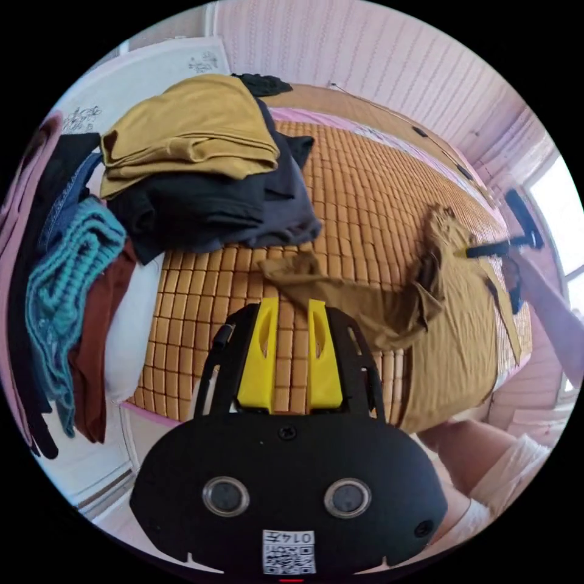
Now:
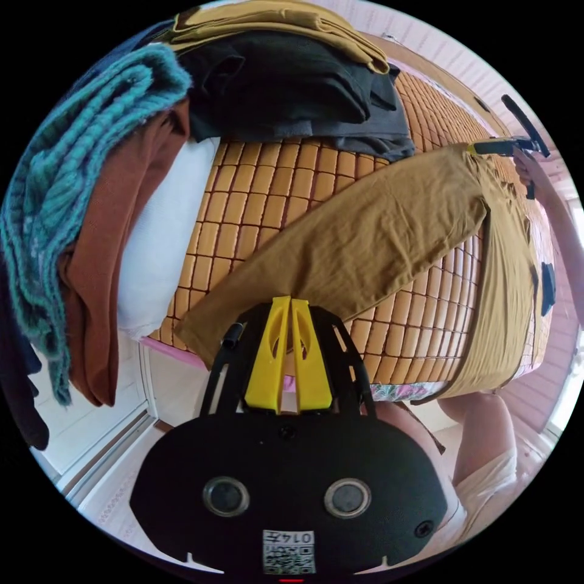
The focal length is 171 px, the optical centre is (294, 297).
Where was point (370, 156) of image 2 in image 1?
[279, 247]
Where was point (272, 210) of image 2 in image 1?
[204, 308]
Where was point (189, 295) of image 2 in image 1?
[153, 372]
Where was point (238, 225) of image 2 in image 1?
[182, 320]
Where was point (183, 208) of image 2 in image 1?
[142, 312]
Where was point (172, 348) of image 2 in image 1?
[145, 410]
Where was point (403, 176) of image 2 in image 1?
[309, 257]
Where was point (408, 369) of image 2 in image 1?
hidden
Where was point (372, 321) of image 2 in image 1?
[289, 387]
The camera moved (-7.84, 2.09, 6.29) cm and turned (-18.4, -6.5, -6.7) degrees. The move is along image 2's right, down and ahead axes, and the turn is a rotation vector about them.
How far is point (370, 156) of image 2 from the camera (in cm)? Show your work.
Match in image 1: (279, 247)
Lens distortion: too large to triangulate
Depth by eye ~ 16.1 cm
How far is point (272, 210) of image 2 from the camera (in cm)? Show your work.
Match in image 1: (204, 308)
Lens distortion: too large to triangulate
Depth by eye ~ 17.1 cm
